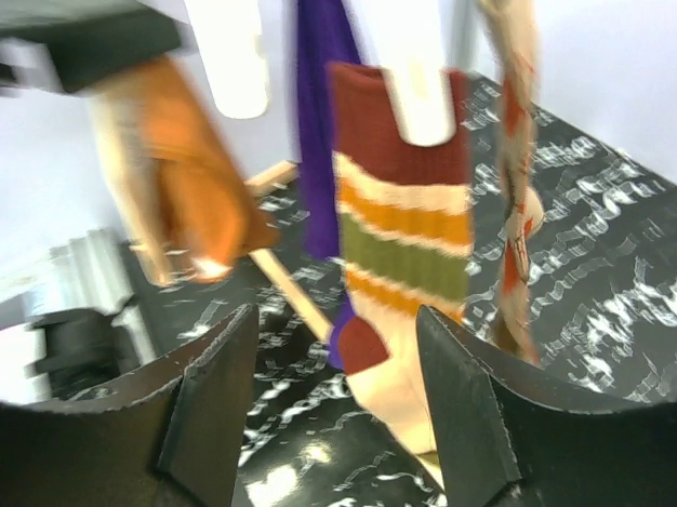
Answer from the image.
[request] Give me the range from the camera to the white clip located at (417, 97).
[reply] Depth: 163mm.
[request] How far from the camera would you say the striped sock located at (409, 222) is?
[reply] I'd estimate 197mm.
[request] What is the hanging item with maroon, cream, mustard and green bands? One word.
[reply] Sock
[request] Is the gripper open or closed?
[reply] It is open.
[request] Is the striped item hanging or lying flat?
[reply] It is hanging down.
